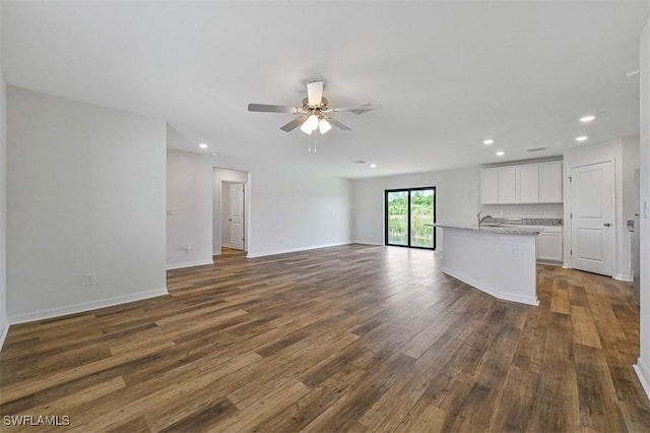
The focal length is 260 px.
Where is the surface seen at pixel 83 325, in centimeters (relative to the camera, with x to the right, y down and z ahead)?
(-253, 115, 273)

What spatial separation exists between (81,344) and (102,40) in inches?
102

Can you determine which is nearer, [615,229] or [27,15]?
[27,15]

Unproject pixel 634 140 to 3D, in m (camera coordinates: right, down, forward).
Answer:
(5.30, -1.30, 4.45)

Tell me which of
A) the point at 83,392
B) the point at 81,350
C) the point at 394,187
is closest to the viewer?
the point at 83,392

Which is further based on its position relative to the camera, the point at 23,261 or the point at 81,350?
the point at 23,261

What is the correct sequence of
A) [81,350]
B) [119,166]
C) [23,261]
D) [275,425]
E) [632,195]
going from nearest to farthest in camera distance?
[275,425] → [81,350] → [23,261] → [119,166] → [632,195]

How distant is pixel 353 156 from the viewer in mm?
5887

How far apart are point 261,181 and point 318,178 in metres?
2.22

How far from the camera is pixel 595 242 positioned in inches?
195

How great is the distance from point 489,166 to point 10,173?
8806 mm

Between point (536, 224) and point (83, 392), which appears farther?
point (536, 224)

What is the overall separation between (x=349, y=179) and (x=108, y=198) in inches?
302

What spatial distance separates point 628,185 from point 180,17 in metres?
6.89

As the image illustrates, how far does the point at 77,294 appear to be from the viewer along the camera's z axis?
310 centimetres

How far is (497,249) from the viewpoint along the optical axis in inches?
148

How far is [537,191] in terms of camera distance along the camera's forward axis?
19.9ft

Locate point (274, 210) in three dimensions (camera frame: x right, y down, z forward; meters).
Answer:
(-1.44, -0.16, 7.41)

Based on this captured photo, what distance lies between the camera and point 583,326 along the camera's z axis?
271 centimetres

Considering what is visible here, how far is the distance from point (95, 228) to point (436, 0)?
13.6 feet

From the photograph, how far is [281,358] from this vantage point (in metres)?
2.13

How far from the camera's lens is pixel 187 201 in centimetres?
578

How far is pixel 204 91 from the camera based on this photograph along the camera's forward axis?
9.26ft
